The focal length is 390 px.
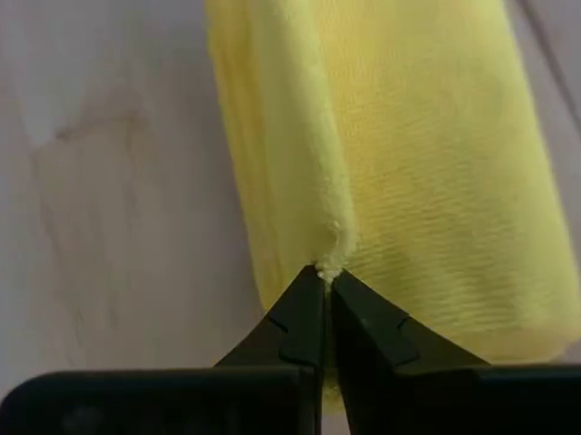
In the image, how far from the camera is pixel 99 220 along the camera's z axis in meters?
0.14

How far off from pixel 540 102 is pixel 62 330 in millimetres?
178

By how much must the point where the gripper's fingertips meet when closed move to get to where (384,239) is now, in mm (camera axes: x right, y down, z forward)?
(15, -12, 4)

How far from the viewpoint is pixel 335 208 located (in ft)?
0.34

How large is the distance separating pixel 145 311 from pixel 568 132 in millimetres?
151

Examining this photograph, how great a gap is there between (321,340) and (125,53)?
127 mm

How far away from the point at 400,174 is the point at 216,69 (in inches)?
2.83

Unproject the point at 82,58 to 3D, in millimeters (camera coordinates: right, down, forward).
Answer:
(-75, -58, 143)

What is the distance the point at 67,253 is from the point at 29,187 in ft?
0.09

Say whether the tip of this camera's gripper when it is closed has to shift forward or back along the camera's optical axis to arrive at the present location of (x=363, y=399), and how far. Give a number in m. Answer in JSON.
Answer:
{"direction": "back", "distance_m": 0.035}

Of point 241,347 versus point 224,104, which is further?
point 224,104

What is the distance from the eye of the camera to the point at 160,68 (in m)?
0.14

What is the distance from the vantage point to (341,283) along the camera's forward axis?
92 mm

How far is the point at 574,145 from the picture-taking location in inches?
4.94

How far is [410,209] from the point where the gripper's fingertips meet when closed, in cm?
3.1

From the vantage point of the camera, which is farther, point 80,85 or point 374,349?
point 80,85

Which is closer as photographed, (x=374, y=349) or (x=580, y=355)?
(x=374, y=349)

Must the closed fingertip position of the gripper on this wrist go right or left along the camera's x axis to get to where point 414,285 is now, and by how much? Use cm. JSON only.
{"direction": "right", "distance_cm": 2.3}

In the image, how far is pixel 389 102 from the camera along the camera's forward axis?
121mm

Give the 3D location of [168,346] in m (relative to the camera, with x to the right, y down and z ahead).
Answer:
(-0.040, 0.043, 0.131)

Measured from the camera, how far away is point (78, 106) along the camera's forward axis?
0.14 m

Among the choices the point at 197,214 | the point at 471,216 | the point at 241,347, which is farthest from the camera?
the point at 197,214

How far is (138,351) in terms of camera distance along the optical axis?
13.2 cm

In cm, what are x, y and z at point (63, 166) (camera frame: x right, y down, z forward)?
(-8.0, -1.8, 14.0)

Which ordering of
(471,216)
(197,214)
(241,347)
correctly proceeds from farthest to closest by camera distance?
(197,214), (471,216), (241,347)

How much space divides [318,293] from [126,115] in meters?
0.10

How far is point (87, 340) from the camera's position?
0.13m
